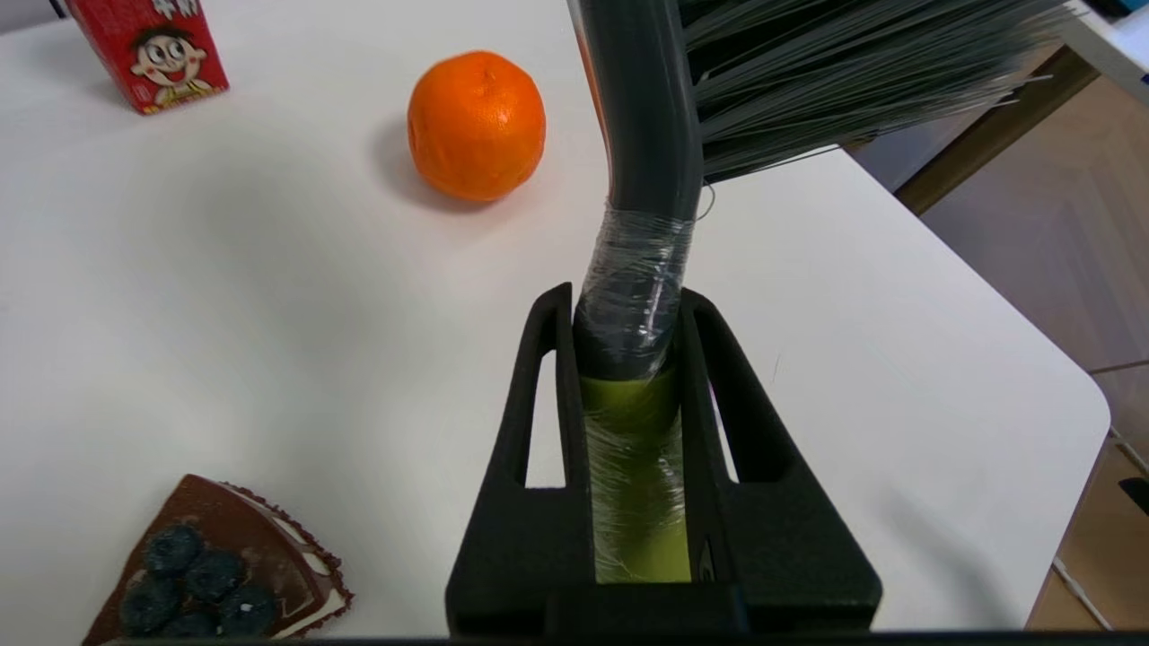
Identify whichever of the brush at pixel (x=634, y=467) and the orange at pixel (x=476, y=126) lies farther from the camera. The orange
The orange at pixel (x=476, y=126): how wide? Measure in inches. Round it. 3 in
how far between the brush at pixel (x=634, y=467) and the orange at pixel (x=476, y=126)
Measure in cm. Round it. 22 cm
